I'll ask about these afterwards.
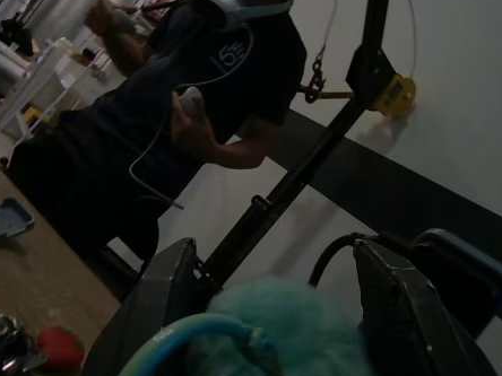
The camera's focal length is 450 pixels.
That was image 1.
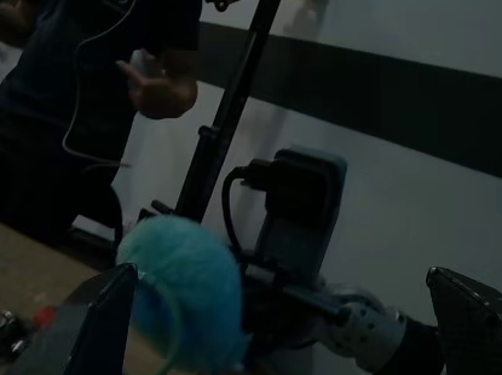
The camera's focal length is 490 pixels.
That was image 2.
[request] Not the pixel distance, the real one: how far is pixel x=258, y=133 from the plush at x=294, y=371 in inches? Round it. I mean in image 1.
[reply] Roughly 44 in
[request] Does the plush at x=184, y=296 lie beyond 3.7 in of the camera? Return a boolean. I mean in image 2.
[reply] True
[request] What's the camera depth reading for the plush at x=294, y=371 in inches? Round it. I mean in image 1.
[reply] Roughly 3 in
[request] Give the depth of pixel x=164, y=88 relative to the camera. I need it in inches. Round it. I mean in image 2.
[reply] Roughly 40 in
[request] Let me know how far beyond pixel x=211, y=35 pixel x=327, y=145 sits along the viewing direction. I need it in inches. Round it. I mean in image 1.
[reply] Roughly 14 in
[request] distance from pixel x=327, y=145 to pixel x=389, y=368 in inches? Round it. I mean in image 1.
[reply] Roughly 55 in
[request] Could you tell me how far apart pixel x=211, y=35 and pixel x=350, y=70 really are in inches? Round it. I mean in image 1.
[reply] Roughly 19 in
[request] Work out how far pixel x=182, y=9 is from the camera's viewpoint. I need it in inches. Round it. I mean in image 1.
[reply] Roughly 45 in
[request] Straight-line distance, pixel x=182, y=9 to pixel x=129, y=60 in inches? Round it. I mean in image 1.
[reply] Roughly 7 in
